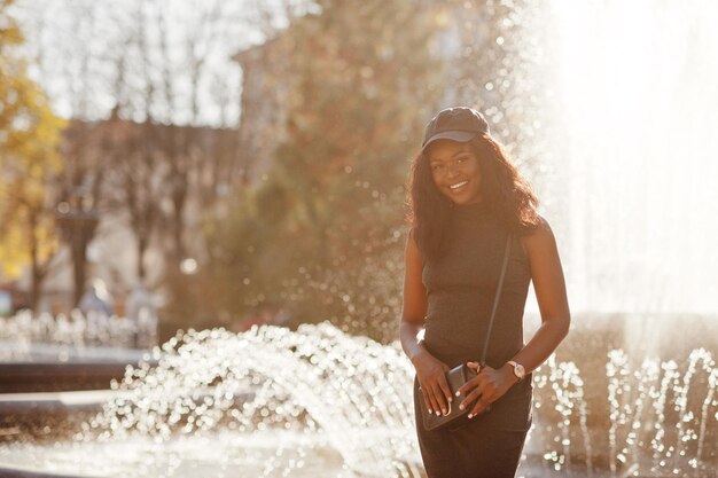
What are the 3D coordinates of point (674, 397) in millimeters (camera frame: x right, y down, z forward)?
(1659, 831, 6266)

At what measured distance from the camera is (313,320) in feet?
64.0

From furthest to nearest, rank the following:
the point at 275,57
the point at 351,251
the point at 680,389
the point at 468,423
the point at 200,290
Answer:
1. the point at 275,57
2. the point at 200,290
3. the point at 351,251
4. the point at 680,389
5. the point at 468,423

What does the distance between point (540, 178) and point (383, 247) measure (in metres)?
5.18

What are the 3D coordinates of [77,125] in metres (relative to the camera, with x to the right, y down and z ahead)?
(-8.76, -3.53, 37.12)

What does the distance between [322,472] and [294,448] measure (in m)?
1.17

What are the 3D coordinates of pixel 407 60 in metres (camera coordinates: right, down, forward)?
(1.00, -3.66, 24.42)

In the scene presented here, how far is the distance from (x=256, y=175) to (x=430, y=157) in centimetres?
3098

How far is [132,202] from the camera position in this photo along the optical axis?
36031mm

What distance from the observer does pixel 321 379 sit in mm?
8883

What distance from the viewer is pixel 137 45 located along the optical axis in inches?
1303

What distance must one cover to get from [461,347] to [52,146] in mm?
22138

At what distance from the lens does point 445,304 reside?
326 centimetres

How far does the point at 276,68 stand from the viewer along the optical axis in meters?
31.5

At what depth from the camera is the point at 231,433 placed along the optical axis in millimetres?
8297

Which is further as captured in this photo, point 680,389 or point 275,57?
point 275,57

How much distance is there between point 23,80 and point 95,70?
12.4 meters

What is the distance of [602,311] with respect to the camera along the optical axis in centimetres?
649

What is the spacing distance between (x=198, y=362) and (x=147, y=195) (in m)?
27.4

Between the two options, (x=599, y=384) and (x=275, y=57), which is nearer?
(x=599, y=384)

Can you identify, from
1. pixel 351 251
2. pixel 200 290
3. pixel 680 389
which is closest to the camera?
pixel 680 389

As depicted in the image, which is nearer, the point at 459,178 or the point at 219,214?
the point at 459,178

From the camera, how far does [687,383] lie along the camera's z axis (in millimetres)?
6188
